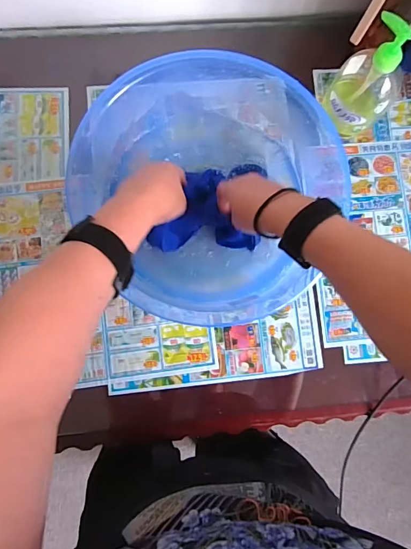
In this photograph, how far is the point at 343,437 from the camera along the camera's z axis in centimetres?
128.2

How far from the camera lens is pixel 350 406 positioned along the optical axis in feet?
1.852

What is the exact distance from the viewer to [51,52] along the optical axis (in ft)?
2.047

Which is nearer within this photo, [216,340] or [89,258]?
[89,258]

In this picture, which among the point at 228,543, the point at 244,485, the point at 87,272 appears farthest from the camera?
the point at 244,485

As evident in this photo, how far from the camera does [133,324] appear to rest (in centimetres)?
56.3

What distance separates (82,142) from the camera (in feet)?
1.567

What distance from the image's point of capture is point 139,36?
64.3 centimetres

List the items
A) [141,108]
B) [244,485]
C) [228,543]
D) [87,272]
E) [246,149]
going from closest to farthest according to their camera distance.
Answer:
[228,543], [87,272], [244,485], [141,108], [246,149]

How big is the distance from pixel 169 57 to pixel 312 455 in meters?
1.202

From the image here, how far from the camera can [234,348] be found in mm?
566

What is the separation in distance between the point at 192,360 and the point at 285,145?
0.326 m

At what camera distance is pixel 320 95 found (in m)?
0.632

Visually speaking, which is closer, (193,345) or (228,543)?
(228,543)

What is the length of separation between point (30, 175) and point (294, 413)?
1.649 ft

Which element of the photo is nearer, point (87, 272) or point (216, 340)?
point (87, 272)

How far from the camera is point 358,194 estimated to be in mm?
607

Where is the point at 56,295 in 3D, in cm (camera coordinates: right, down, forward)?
(-10.4, 1.5, 28.4)

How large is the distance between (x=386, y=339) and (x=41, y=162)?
0.515 metres

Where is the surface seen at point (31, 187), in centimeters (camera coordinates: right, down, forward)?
(-24.9, -12.4, 58.9)

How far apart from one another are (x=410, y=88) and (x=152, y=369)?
0.582m

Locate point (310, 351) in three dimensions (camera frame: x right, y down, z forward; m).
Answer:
(0.148, 0.108, 0.569)

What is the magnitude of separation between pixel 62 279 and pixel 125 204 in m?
0.095
